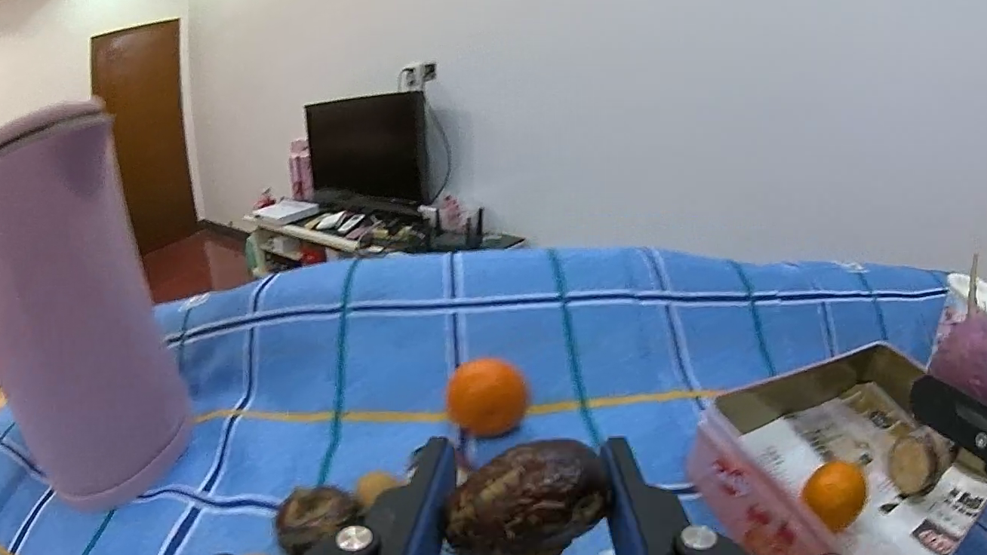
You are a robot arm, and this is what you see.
Looking at the wrinkled dark fruit and the orange, the one further back is the orange.
Edge to edge, the orange spans 4.8 centimeters.
The blue checked cloth is at a depth of 31.4 centimeters.
